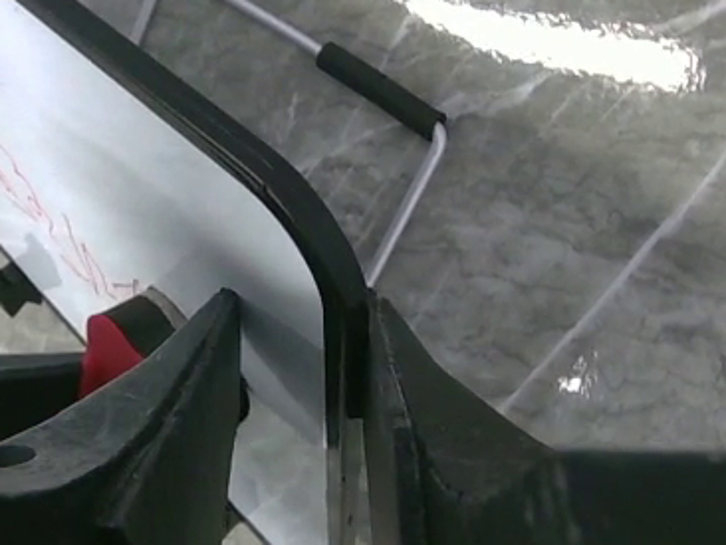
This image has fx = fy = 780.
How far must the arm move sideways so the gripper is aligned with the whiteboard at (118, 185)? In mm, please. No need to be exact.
left 38 mm
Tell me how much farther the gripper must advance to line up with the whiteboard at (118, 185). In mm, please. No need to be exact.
24 mm
